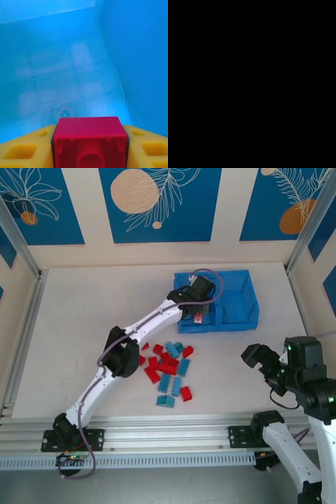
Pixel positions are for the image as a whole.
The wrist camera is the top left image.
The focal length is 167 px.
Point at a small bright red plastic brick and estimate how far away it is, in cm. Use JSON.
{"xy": [89, 142], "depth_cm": 7.1}
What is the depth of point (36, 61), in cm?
17.1
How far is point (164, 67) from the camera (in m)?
0.100
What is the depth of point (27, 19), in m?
0.179
